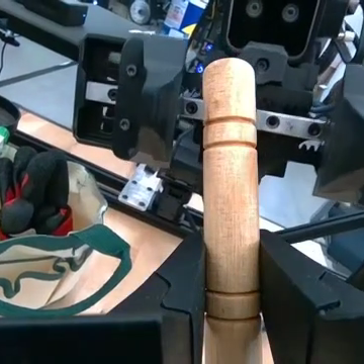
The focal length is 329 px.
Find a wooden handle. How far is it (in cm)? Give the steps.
Pixel: (230, 278)
Opposite edges: (204, 211), (258, 210)
Span in the image = sqrt((258 - 204)^2 + (211 - 210)^2) = 54 px
Physical span: about 1.6 cm
Depth = focal length * physical span / span in the image = 329 * 1.6 / 54 = 9.7 cm
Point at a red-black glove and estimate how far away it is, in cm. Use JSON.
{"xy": [34, 192], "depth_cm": 28.5}
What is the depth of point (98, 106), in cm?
17.8
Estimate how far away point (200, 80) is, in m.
0.167
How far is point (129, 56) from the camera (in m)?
0.148
